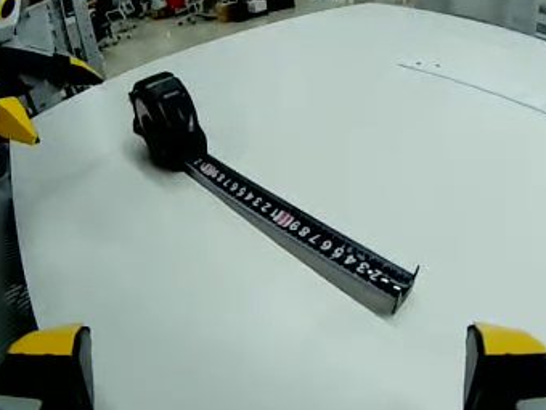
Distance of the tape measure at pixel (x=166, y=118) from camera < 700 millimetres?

Yes

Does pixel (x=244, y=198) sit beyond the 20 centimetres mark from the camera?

Yes

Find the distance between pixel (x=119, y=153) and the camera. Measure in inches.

14.5 inches

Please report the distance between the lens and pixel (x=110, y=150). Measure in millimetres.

379 millimetres

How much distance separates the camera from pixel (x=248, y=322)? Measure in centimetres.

20.0 centimetres

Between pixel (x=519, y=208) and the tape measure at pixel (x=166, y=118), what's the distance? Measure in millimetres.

331 millimetres

